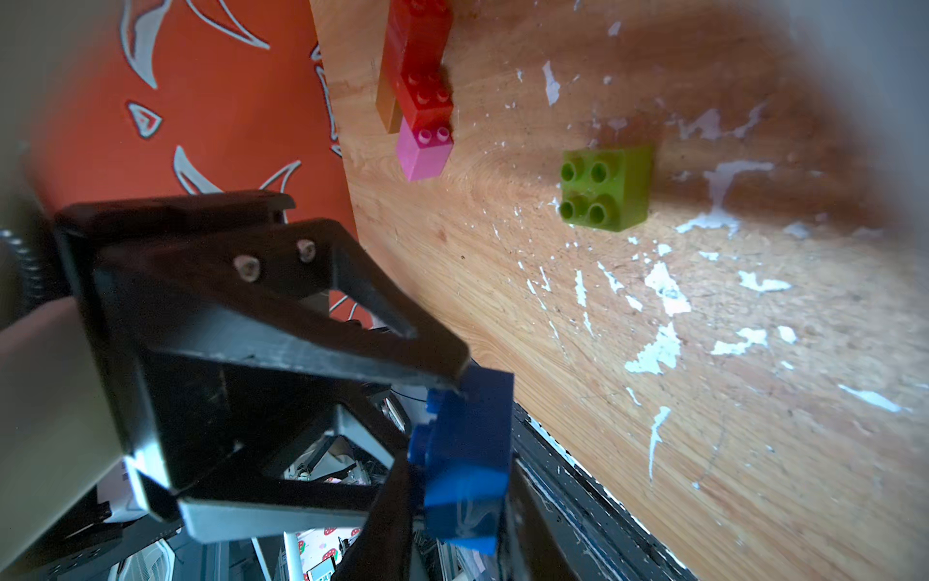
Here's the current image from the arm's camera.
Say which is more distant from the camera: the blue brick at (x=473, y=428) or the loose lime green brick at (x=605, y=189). The loose lime green brick.
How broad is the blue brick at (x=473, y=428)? 27 mm.
